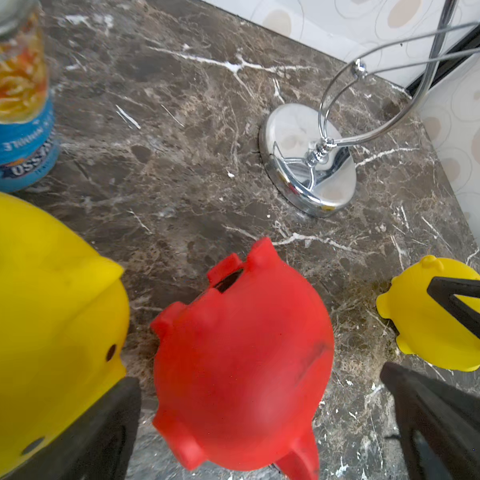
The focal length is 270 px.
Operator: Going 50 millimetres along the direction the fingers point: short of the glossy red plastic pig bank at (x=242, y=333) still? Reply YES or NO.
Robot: NO
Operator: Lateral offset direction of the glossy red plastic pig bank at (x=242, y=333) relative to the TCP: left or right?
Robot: left
